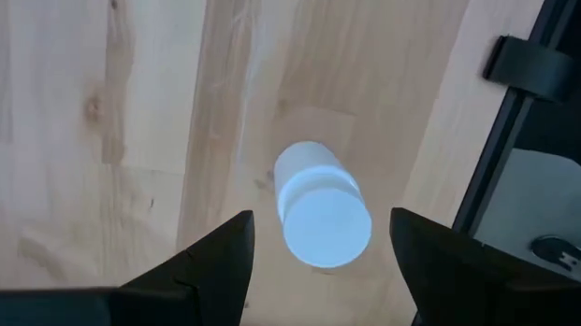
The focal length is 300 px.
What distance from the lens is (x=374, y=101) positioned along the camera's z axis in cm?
16.9

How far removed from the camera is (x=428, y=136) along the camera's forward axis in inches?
7.04

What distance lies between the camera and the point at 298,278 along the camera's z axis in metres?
0.194

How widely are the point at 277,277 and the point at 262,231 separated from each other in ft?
0.115

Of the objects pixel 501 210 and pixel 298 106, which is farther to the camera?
pixel 501 210

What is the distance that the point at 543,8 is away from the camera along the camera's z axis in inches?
6.57

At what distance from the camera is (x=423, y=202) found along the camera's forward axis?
0.191 meters

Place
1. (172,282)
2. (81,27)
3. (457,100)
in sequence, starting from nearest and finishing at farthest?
1. (172,282)
2. (81,27)
3. (457,100)

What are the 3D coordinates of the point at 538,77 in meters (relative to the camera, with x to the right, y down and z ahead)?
(0.140, -0.049, 0.168)

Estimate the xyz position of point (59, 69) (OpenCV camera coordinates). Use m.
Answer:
(-0.110, -0.045, 0.144)

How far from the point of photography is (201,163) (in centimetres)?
16.5

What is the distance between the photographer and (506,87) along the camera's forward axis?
0.175 m

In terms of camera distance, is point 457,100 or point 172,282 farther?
point 457,100

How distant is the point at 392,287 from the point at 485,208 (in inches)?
3.20

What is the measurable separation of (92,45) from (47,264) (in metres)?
0.124

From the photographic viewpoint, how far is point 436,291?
7.7 centimetres

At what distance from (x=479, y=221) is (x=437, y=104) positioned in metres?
0.089
